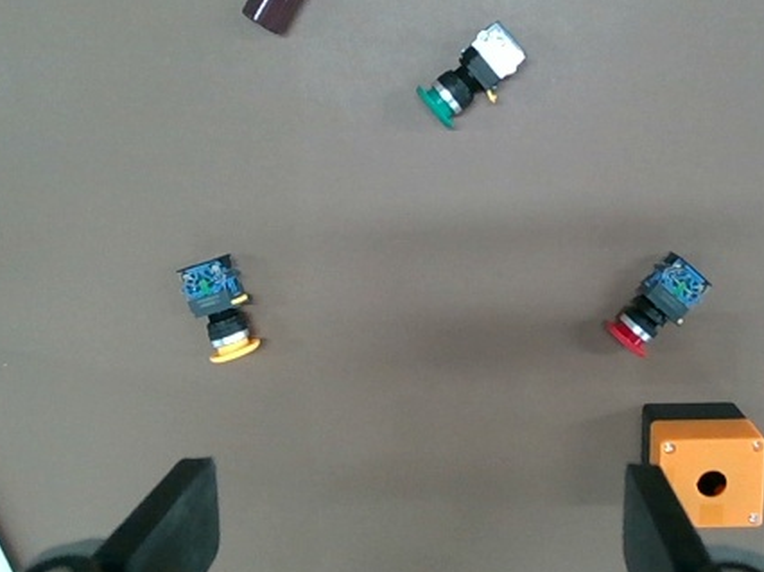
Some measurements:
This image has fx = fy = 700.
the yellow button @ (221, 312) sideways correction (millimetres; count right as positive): -179
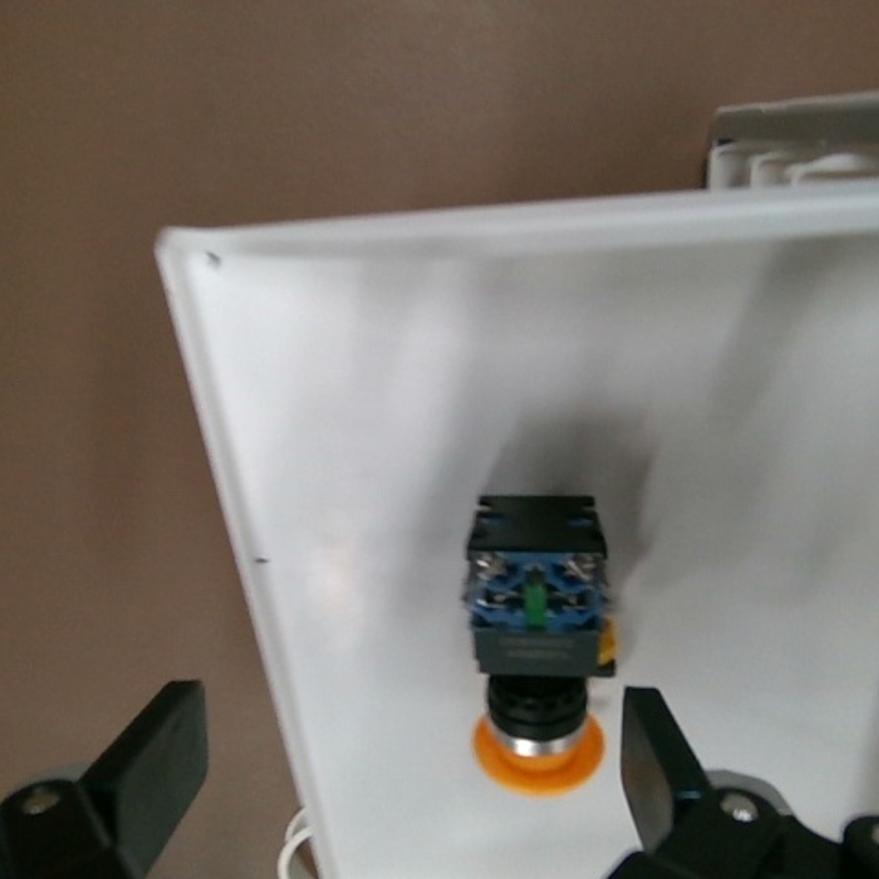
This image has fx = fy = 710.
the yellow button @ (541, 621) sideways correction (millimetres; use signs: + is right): 31
